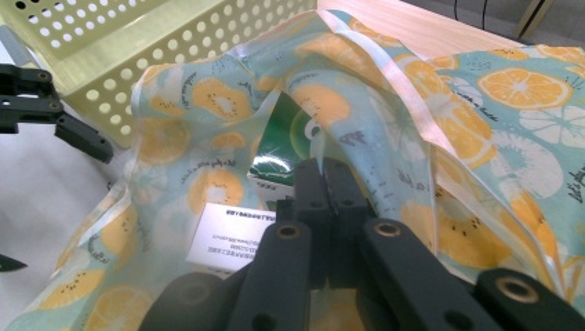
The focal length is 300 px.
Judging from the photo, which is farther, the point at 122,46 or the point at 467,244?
the point at 122,46

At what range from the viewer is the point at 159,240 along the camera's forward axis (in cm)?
21.5

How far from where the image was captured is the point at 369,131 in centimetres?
11.4

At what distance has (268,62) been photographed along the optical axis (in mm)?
167

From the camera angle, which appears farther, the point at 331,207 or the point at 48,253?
the point at 48,253

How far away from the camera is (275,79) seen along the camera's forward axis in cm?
17.0

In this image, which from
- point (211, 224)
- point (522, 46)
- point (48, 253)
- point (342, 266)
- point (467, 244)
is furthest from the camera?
point (522, 46)

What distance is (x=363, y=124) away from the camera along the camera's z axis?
0.116m

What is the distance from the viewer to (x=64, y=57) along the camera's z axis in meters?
0.374

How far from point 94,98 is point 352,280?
0.789 ft

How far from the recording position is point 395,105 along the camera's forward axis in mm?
116

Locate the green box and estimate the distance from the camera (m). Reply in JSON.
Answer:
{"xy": [279, 138], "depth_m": 0.163}

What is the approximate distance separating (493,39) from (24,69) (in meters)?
0.436

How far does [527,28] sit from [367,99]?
146.4 centimetres

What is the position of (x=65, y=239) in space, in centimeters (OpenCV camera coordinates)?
(-18.5, 6.1, 24.3)

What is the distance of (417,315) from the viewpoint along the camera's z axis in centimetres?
4.8

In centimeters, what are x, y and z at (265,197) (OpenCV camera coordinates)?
(-1.4, 1.8, 16.1)

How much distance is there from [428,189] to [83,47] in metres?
0.450
